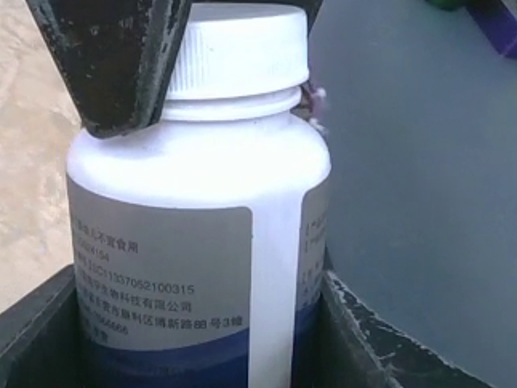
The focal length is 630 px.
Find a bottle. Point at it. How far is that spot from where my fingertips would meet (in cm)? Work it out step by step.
Where the fingertips would meet: at (201, 284), depth: about 14.8 cm
Bottle: at (199, 209), depth: about 9.9 cm
Forward = object depth - fingertip depth = 9.9 - 14.8 = -4.9 cm
Right of the fingertips: about 0.2 cm
Down from the fingertips: about -2.0 cm
Distance = sqrt(forward^2 + right^2 + down^2) = sqrt((-4.9)^2 + 0.2^2 + (-2.0)^2) = 5.3 cm
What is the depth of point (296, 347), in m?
0.118
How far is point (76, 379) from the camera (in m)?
0.127
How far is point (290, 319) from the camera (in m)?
0.114
